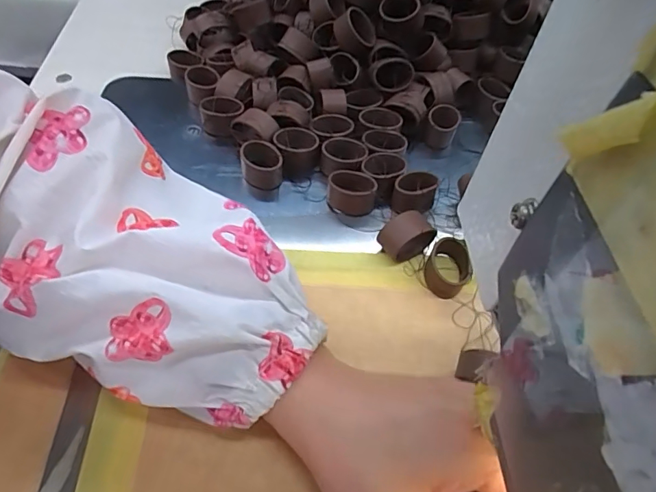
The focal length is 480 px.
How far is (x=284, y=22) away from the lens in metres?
0.39

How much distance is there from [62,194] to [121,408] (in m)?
0.10

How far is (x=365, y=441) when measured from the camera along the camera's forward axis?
178 millimetres

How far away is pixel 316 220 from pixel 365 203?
0.04 m

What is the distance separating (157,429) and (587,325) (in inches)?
7.98

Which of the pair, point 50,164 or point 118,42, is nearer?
point 50,164

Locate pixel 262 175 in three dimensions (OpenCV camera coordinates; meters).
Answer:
(-0.043, -0.047, 0.315)

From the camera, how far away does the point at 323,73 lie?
1.195 ft

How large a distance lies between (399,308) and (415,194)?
0.260 feet

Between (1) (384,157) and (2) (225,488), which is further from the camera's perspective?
(1) (384,157)

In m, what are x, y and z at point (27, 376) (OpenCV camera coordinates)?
(-0.146, 0.064, 0.232)

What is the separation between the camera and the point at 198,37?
15.68 inches

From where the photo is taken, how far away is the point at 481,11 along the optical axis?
15.25 inches

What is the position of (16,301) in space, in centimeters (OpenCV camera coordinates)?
(-12.3, 2.2, 18.9)

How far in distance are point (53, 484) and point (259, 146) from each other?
0.717 feet

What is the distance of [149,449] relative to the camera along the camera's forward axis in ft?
0.71

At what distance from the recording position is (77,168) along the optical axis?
0.21 m

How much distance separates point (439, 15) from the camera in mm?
387

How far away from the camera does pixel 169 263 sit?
0.20 m

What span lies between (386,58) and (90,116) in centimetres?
22.9

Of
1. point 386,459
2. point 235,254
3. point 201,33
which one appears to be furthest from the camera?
point 201,33

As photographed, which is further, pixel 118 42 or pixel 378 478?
pixel 118 42

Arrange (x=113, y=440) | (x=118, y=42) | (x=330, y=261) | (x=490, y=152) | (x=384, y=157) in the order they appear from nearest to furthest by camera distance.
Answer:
(x=490, y=152) → (x=113, y=440) → (x=330, y=261) → (x=384, y=157) → (x=118, y=42)
